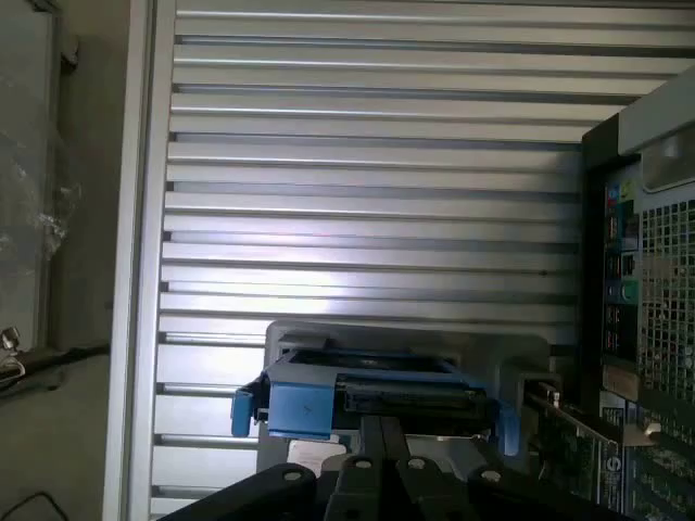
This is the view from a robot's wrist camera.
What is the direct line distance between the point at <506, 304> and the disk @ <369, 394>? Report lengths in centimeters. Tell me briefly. Straight-line distance, the point at <506, 304> to the disk @ <369, 394>: 18.9 cm.
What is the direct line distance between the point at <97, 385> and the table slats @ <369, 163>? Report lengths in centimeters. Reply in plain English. Straight-line distance, the point at <97, 385> to the table slats @ <369, 163>: 116.9 cm.
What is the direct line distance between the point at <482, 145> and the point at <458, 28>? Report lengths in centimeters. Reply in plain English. Straight-line distance, the point at <482, 145> to the point at <458, 28>: 9.6 cm.
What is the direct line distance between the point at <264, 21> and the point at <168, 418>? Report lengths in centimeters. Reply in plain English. Straight-line distance, the point at <264, 21> to the point at <168, 418>: 32.5 cm.
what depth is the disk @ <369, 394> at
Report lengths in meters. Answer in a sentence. Relative to the camera, the disk @ <369, 394> sits at a depth of 0.177 m.
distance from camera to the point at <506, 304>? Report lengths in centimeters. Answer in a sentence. In camera coordinates, the point at <506, 304> has a depth of 32.7 cm.
